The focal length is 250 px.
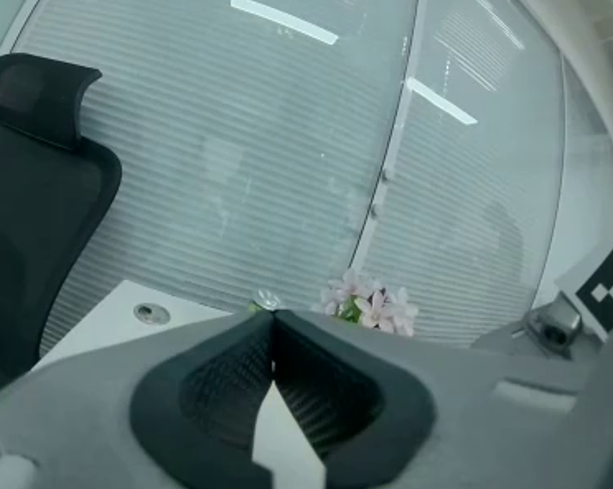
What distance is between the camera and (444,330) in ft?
2.82

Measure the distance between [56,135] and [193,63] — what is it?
0.34m

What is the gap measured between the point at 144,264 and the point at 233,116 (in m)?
0.41

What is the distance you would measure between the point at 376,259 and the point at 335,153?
30.9cm

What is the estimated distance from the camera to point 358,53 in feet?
1.77

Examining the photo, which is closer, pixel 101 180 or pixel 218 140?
pixel 101 180

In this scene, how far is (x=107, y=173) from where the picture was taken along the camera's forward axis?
1.147ft

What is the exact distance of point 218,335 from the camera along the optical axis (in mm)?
83

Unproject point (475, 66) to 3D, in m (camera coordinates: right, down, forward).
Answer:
(0.633, -0.598, 0.668)

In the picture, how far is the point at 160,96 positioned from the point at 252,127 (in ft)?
0.76

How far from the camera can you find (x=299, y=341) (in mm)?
93

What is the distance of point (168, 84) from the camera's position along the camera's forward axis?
43.3cm

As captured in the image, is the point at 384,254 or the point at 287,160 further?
the point at 384,254

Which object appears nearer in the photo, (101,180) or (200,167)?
(101,180)

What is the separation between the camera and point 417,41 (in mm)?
574

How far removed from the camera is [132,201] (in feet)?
1.57

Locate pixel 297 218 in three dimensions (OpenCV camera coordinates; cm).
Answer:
(-2.1, -6.3, 59.9)
